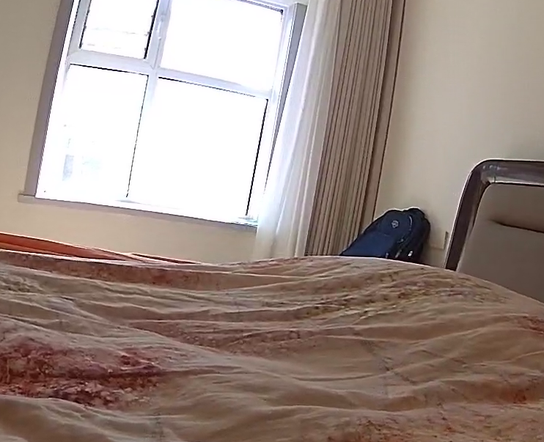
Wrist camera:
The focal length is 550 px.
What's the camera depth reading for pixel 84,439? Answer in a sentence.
From where the picture was taken, pixel 84,439 is about 0.23 metres away.
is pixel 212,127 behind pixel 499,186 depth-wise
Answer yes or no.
Yes
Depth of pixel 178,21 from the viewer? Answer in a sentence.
Along the camera's viewing axis, pixel 178,21 is 3.52 metres out.
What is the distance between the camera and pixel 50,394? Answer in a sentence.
Along the camera's viewing axis, pixel 50,394 is 0.29 metres out.
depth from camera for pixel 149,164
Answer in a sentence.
Relative to the camera, pixel 149,164 sits at a depth of 3.45 metres.
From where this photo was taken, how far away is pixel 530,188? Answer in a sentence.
The camera is separated from pixel 530,188 by 1.76 metres.
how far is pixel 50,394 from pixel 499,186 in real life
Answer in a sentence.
Pixel 499,186 and pixel 50,394 sit about 1.91 metres from each other.
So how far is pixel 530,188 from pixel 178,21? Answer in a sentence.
In the real scene, pixel 530,188 and pixel 178,21 are separated by 2.61 metres, point to point.
